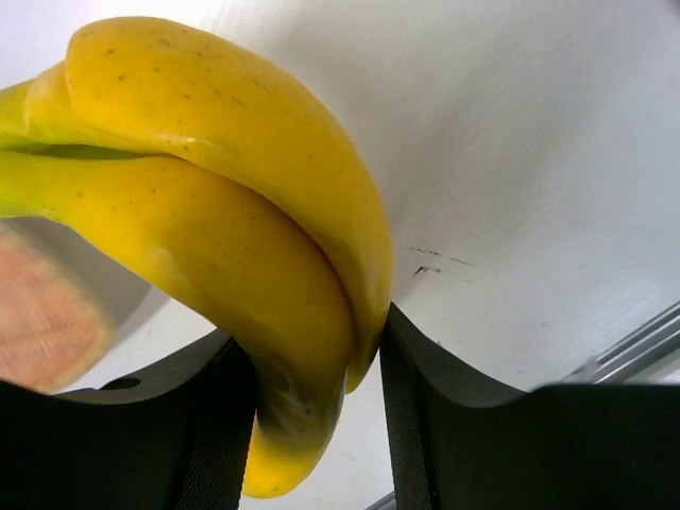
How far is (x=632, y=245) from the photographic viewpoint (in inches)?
8.42

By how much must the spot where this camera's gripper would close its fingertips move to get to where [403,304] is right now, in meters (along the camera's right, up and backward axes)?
(0.042, -0.008, -0.089)

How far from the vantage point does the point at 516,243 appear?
8.47 inches

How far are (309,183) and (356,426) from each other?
10.13 inches

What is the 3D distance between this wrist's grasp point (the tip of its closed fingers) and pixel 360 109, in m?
0.090

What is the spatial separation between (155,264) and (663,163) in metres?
0.221

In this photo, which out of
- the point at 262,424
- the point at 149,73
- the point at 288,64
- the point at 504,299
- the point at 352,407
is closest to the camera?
the point at 149,73

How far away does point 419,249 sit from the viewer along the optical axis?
0.719 ft

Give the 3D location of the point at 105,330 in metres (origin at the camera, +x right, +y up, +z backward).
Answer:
(-0.118, -0.035, -0.208)

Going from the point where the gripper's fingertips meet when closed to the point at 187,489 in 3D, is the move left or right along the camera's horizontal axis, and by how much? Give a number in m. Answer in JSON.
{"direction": "left", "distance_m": 0.021}

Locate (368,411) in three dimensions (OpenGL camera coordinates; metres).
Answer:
(0.019, -0.105, -0.291)

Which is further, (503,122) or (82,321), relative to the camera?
(82,321)

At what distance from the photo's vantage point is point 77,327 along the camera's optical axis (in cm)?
22.3

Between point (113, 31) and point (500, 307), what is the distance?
0.221 meters

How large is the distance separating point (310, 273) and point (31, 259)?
0.613 ft

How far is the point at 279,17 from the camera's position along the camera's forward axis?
6.44 inches

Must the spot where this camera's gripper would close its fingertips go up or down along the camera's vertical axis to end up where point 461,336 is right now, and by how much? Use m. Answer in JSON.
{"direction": "down", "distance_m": 0.029}

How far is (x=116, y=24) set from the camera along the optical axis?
76 millimetres

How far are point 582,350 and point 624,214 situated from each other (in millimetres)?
93

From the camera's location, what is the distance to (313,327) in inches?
3.53

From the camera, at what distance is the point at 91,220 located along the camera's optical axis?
7.7cm

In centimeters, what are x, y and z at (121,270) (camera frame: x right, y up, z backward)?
(-12.3, -0.5, -23.2)

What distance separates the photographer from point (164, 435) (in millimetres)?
62

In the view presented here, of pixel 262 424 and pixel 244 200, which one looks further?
pixel 262 424

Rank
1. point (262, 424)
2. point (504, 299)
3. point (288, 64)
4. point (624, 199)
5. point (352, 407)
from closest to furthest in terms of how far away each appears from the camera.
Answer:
point (262, 424) → point (288, 64) → point (624, 199) → point (504, 299) → point (352, 407)

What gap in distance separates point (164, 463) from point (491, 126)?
178 millimetres

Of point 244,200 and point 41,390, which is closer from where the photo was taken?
point 244,200
